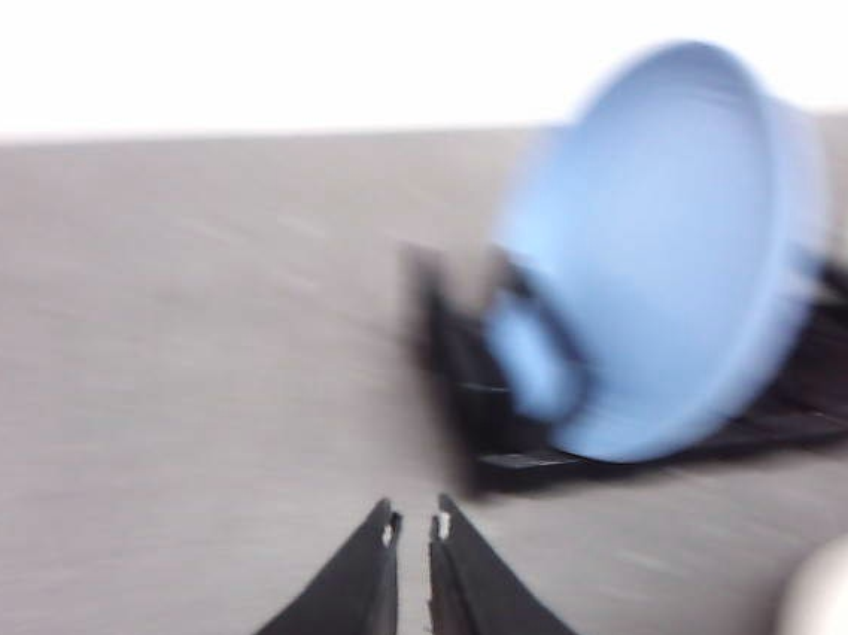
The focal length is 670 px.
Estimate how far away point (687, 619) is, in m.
0.30
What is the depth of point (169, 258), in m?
0.50
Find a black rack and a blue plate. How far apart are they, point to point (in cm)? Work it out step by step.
Black rack: pixel (818, 398), depth ≈ 37.2 cm
Blue plate: pixel (662, 224), depth ≈ 33.4 cm
Gap across the image ≈ 13.3 cm
Depth gap = 37.2 - 33.4 = 3.8 cm
Total distance = sqrt(gap across the image^2 + depth gap^2) = sqrt(13.3^2 + 3.8^2) = 13.8 cm
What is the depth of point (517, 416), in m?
0.35
